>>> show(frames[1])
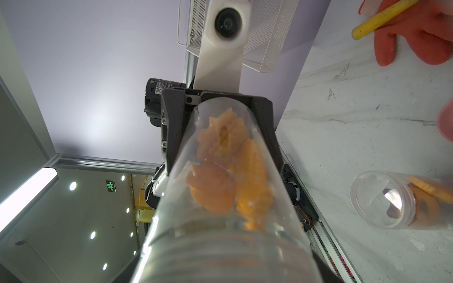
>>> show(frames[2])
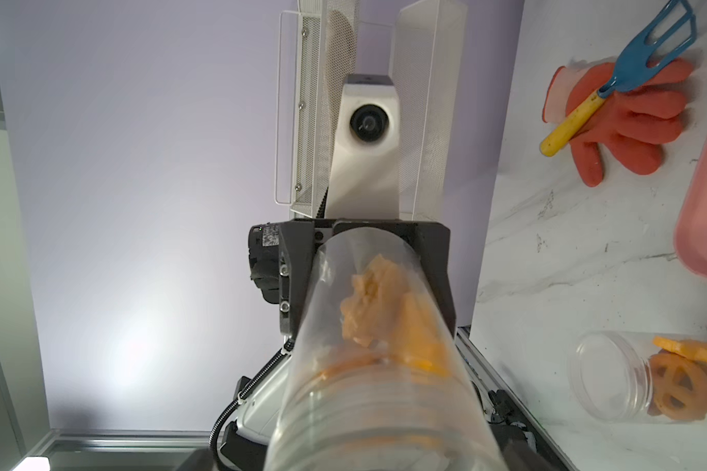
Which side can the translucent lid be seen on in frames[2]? right
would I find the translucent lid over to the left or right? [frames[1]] right
